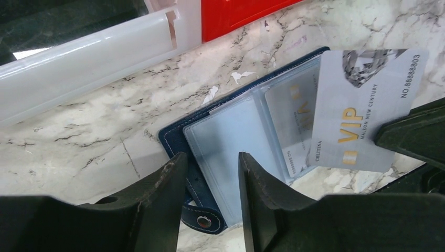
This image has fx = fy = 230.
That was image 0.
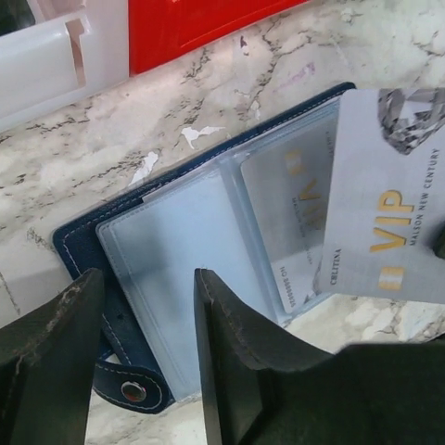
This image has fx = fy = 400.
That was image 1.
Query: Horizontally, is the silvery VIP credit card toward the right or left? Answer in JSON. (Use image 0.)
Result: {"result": "right"}
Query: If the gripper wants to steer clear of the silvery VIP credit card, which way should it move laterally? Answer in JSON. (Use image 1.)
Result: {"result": "left"}
